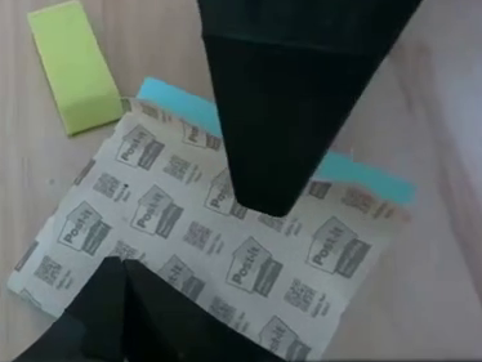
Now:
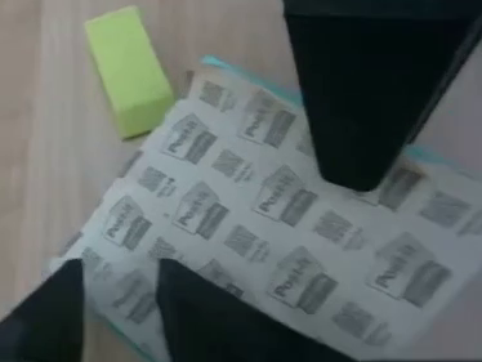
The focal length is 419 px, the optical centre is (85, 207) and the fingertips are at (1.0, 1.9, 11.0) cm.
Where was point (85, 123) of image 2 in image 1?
[28, 116]
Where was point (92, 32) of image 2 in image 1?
[35, 24]
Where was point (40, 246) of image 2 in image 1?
out of view
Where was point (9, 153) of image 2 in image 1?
out of view
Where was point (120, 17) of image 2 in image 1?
[64, 11]
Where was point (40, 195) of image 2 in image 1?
out of view
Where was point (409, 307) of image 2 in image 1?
[341, 279]
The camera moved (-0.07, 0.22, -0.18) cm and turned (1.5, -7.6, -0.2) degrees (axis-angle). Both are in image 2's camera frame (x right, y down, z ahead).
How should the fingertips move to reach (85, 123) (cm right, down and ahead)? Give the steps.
Same point in image 1: (28, 116)
Lens distortion: small
Without the rotation = (28, 116) rotated by (-1.5, 7.6, 0.2) degrees = (84, 128)
Shift in y = 128 − 123 = 5 px, too small to triangulate
Depth ≈ 13.1 cm
Right of the camera = (x − centre x) × depth / focal length = (85 − 85) × 13.1 / 419 = 0.0 cm
Down from the camera = (y − centre y) × depth / focal length = (123 − 207) × 13.1 / 419 = -2.6 cm
From the fingertips = (right, down, depth) − fingertips = (0.0, -2.6, 13.1) − (1.0, 1.9, 11.0) = (-1.0, -4.5, 2.1) cm
Would closing now pinch that exact spot? no
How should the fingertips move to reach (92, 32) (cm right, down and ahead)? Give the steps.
Same point in image 1: (35, 24)
Lens distortion: small
Without the rotation = (35, 24) rotated by (-1.5, 7.6, 0.2) degrees = (92, 38)
Shift in y = 38 − 32 = 6 px, too small to triangulate
Depth ≈ 13.8 cm
Right of the camera = (x − centre x) × depth / focal length = (92 − 85) × 13.8 / 419 = 0.2 cm
Down from the camera = (y − centre y) × depth / focal length = (32 − 207) × 13.8 / 419 = -5.8 cm
From the fingertips = (right, down, depth) − fingertips = (0.2, -5.8, 13.8) − (1.0, 1.9, 11.0) = (-0.8, -7.7, 2.8) cm
Would closing now pinch that exact spot? no
